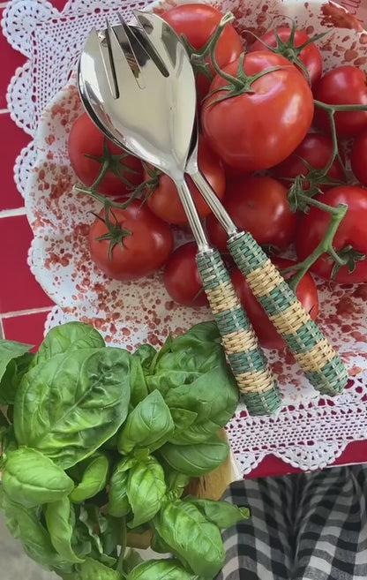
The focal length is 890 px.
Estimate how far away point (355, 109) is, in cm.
55.8
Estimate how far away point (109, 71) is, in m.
0.557
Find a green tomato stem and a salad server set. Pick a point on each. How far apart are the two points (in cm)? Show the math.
Green tomato stem: at (323, 243), depth ≈ 54.2 cm
Salad server set: at (166, 141), depth ≈ 55.7 cm
Gap across the image ≈ 11.5 cm
Depth gap = 55.7 - 54.2 = 1.5 cm
Straight-line distance = √(gap across the image² + depth gap²) = √(11.5² + 1.5²) = 11.6 cm
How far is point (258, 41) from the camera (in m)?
0.580
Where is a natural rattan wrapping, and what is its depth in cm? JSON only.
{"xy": [239, 338], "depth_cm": 54.9}
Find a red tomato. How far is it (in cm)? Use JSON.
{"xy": [258, 114], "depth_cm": 52.9}
